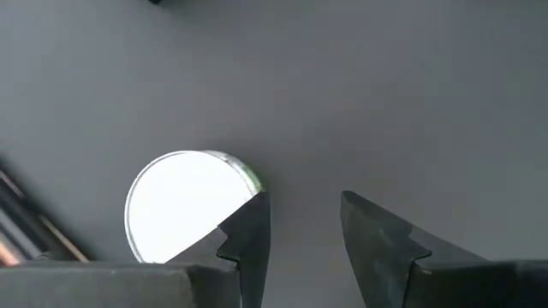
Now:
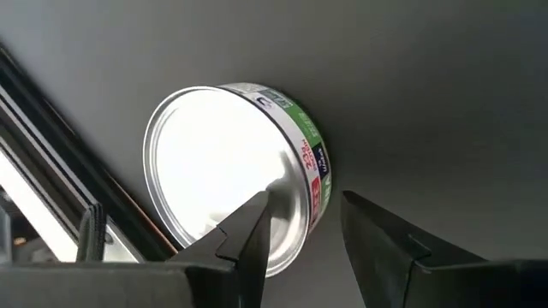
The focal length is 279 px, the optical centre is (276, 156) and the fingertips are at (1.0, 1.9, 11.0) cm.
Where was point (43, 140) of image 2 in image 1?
out of view
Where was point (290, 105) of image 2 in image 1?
[243, 165]
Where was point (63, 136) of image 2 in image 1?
[11, 200]
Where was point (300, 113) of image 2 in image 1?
[249, 170]
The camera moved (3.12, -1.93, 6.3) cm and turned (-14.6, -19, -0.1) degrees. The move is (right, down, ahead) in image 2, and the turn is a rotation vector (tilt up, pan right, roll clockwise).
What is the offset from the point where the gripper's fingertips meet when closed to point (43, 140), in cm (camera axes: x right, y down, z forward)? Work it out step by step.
In image 1: out of view, so can't triangulate
Depth by eye: about 20.0 cm
Right of the camera: about -17.0 cm
Down from the camera: about -1.2 cm
From the fingertips = (right, down, depth) - fingertips = (-17.0, -1.2, 20.0) - (1.0, 1.9, 11.0) = (-18.0, -3.1, 9.0) cm
If I closed now, would that point be between the fingertips? no
